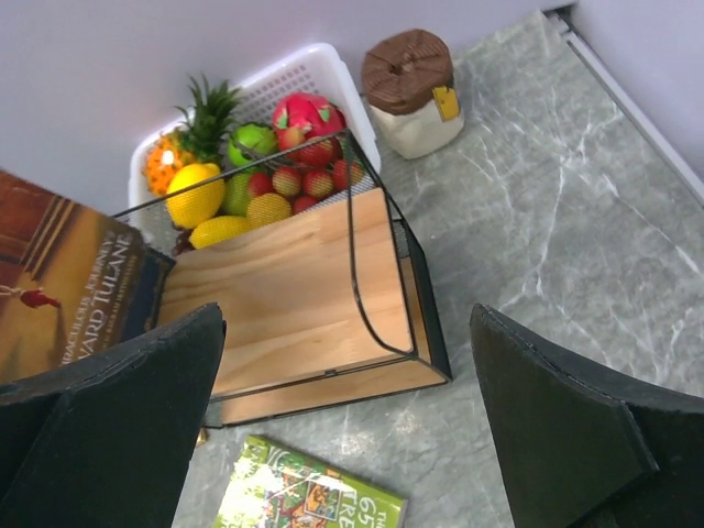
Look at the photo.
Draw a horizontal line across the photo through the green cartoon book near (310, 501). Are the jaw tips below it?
No
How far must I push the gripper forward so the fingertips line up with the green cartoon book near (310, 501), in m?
0.015 m
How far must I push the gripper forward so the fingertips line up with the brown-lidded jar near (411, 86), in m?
0.390 m
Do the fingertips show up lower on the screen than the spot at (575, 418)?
No
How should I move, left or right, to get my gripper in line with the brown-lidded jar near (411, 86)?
Right
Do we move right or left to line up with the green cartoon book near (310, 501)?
Left
